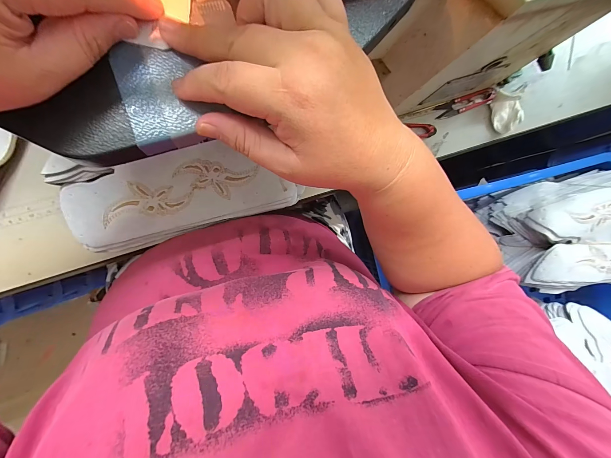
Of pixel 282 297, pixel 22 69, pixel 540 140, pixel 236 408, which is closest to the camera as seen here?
pixel 22 69

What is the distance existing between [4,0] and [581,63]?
0.694 meters

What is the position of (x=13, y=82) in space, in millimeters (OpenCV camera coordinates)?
(-132, -66, 121)

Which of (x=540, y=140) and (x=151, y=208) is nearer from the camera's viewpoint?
(x=151, y=208)

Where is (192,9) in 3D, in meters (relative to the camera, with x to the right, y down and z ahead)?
(-0.069, -0.133, 0.162)

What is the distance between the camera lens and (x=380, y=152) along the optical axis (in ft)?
0.517

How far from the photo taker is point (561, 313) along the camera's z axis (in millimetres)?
439

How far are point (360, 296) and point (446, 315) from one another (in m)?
0.078

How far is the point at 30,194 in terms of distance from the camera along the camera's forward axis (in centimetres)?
30.7

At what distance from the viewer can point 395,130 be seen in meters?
0.166

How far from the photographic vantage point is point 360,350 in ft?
0.619

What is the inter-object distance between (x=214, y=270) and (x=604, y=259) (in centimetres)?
55.7

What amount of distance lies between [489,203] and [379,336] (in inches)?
18.03

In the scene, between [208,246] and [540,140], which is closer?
[208,246]

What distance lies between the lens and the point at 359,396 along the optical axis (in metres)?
0.169

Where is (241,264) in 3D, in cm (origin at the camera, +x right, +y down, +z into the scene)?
(-6.7, 3.7, 28.0)

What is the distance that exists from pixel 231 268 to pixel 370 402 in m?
0.175

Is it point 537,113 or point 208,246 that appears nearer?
point 208,246

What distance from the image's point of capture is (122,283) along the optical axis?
30.2 cm

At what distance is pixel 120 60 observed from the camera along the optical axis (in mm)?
155

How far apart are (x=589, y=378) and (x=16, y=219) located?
1.804 feet

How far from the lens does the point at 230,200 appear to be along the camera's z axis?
0.329 m

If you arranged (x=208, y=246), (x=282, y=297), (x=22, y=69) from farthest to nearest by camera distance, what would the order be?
(x=208, y=246) > (x=282, y=297) > (x=22, y=69)
